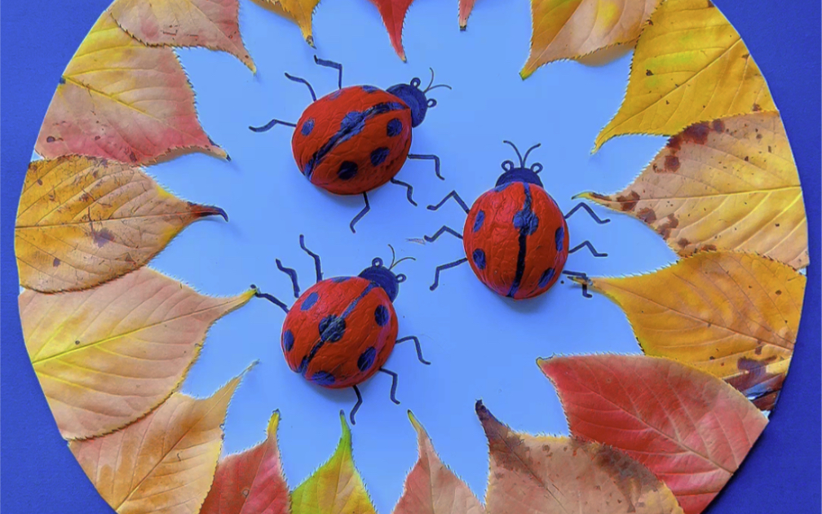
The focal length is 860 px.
(1) The autumn leaf at (117, 347) to the spot at (218, 321), how far? Answer in a sentence.
Solution: The distance of the autumn leaf at (117, 347) from the spot at (218, 321) is about 1.3 inches.
(2) Determine whether the autumn leaf at (117, 347) is positioned at a distance of less than 6 inches from the camera.
Solution: no
(3) How far is the spot at (610, 80) to the ladybug craft at (357, 135)? Answer in a sentence.
Solution: Measured point to point, the spot at (610, 80) and the ladybug craft at (357, 135) are 3.5 inches apart.
(4) Does the spot at (760, 182) lie beyond 17 inches of the camera?
Solution: no
(5) i need the depth for the ladybug craft at (357, 135)
Answer in a sentence.
Solution: The camera is separated from the ladybug craft at (357, 135) by 10.4 inches.
(6) What is the direct line distance between the spot at (760, 182) and the spot at (444, 338)? Answer in a sentence.
Solution: The spot at (444, 338) lies at a distance from the spot at (760, 182) of about 4.5 inches.
(7) i need the depth for the spot at (444, 338)
Answer in a sentence.
Solution: The spot at (444, 338) lies at roughly 11.1 inches from the camera.
